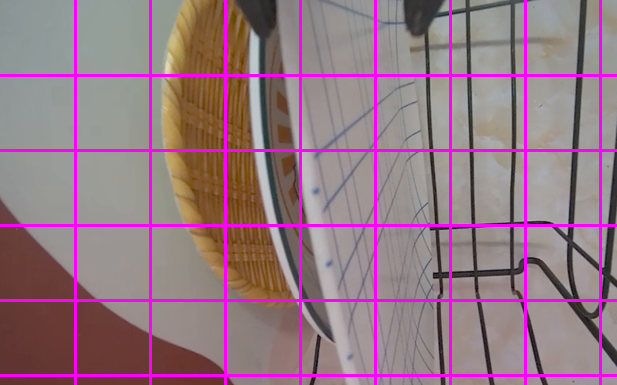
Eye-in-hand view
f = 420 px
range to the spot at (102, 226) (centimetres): 17
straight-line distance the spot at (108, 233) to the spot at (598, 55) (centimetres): 31
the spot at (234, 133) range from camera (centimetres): 21
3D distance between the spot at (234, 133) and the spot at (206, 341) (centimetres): 10
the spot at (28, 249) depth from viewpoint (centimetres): 15
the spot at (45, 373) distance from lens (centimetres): 14
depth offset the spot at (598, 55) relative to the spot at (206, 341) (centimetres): 7
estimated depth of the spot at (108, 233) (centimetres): 17
